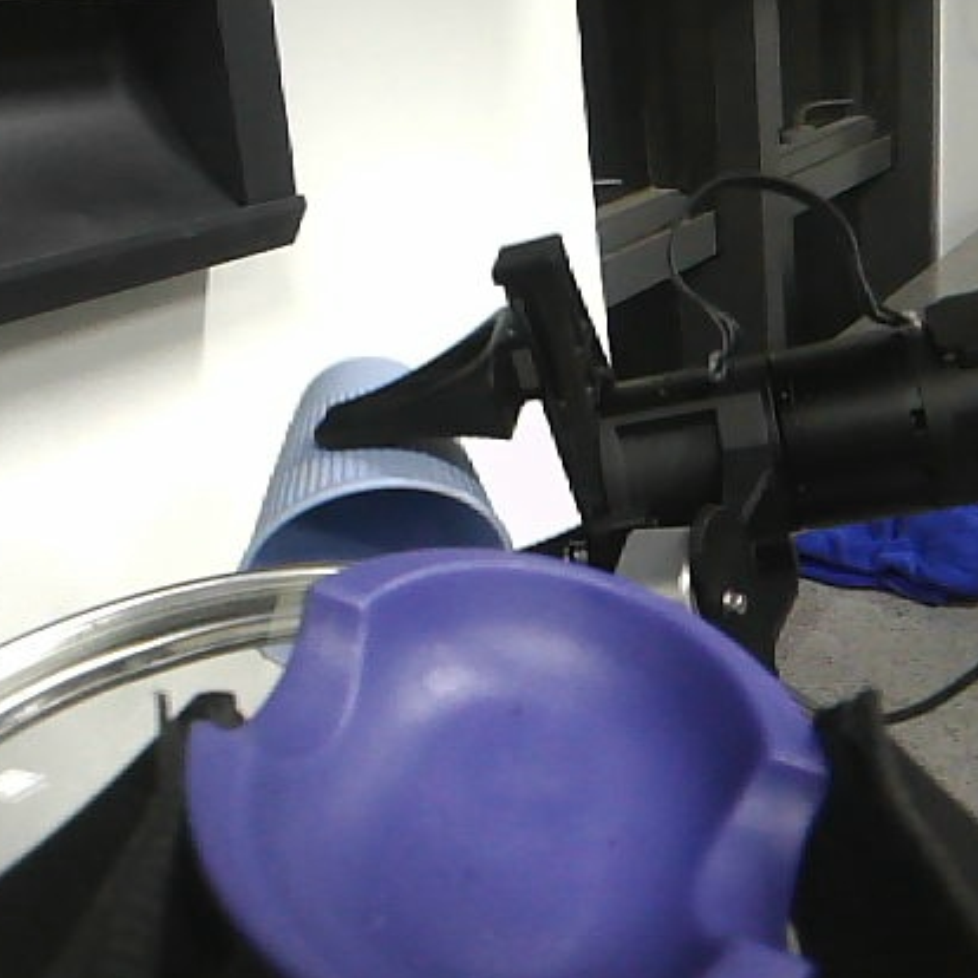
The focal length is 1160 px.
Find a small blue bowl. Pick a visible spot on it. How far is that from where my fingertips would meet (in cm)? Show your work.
Where the fingertips would meet: at (528, 784), depth ≈ 11.6 cm
Small blue bowl: at (509, 818), depth ≈ 11.8 cm
Ahead = object depth − fingertip depth = 11.8 − 11.6 = 0.2 cm
Right of the fingertips ≈ -0.2 cm
Down from the fingertips ≈ 0.4 cm
Distance = √(ahead² + right² + down²) = √(0.2² + (-0.2)² + 0.4²) = 0.5 cm
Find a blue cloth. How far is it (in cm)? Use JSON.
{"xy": [934, 558], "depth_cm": 79.9}
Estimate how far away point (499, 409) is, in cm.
33.7
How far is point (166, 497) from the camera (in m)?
0.605
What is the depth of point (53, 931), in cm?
8.8
